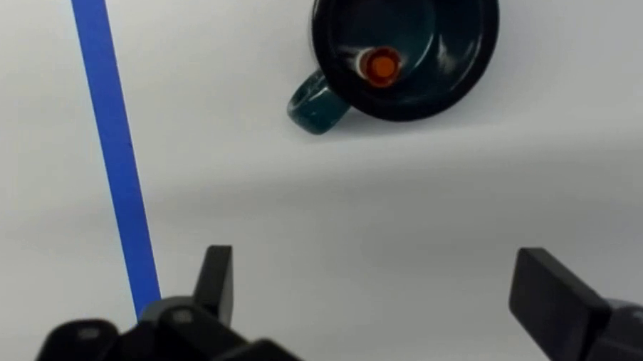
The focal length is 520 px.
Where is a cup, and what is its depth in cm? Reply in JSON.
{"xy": [406, 6], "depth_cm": 35.8}
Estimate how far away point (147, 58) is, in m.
0.380
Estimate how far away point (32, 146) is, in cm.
39.9
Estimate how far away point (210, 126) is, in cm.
39.4
